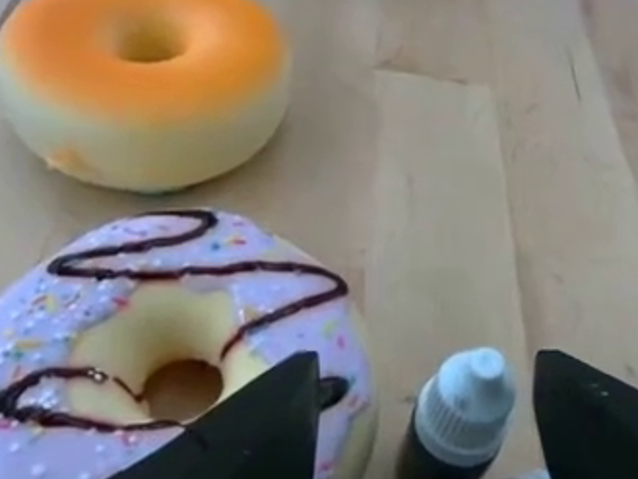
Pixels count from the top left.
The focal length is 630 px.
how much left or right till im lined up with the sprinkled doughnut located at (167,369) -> Left: 55 mm.
